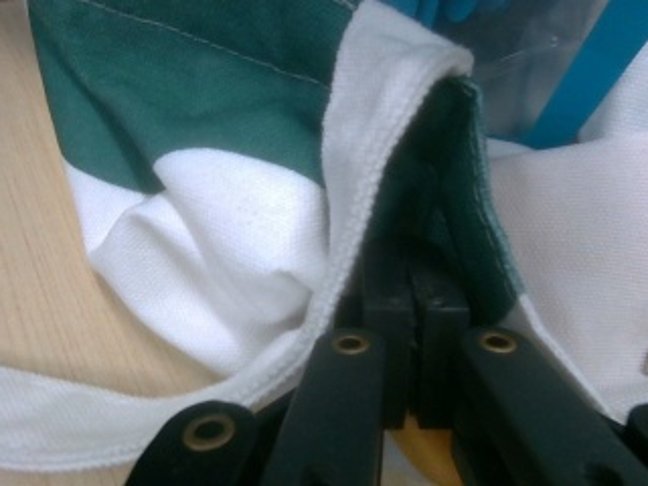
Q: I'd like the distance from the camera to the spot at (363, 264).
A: Around 8.7 cm
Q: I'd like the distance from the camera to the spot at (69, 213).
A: Around 13.5 cm
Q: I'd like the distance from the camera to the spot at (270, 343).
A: Around 9.0 cm
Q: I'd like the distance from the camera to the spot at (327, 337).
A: Around 7.2 cm
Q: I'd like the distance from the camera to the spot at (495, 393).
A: Around 6.0 cm
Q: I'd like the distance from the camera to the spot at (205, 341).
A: Around 9.2 cm
